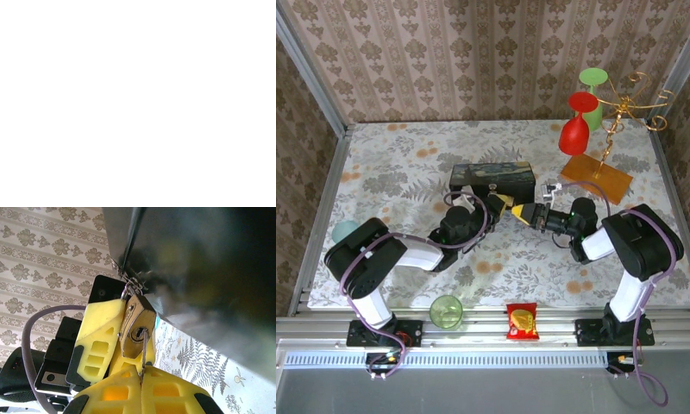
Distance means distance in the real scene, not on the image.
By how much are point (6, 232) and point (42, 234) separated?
0.430ft

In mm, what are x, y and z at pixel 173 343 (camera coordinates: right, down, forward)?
(82, 79, 396)

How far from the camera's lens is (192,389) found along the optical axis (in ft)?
0.22

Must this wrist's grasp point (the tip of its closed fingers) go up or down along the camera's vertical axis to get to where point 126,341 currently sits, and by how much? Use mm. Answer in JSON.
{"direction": "up", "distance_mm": 19}

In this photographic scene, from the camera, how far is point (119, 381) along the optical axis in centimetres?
7.4

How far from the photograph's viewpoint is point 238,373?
193 mm

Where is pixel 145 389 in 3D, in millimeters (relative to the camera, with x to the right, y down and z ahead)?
(2, 32, 66)

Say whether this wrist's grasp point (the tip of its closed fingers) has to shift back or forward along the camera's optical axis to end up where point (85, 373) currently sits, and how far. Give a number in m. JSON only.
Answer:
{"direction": "forward", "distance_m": 0.024}

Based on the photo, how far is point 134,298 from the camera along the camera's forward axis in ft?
0.32

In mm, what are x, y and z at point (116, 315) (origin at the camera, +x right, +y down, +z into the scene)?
(-14, 3, 102)

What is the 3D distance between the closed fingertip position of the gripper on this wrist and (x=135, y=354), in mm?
12

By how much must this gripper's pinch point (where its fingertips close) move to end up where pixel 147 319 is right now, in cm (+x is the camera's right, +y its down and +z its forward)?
(0.3, -3.1, -0.7)

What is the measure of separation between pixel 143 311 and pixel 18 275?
0.79 meters

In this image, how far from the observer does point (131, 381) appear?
7.4cm

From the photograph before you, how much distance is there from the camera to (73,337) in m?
0.16

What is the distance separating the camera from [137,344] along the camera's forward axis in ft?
0.30

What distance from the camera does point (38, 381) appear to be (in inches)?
5.45

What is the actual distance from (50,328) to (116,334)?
734mm

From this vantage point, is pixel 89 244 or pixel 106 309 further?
pixel 89 244

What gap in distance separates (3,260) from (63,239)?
9.82 inches

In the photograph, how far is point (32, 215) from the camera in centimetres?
66.2

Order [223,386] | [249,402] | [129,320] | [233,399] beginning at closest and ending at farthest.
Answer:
[129,320] → [249,402] → [233,399] → [223,386]

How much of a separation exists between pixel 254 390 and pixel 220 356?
6.6 centimetres

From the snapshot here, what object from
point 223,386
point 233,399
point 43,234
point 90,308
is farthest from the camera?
point 43,234

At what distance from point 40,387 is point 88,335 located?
0.256ft

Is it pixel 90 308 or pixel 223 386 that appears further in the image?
pixel 223 386

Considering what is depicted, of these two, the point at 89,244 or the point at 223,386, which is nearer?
the point at 223,386
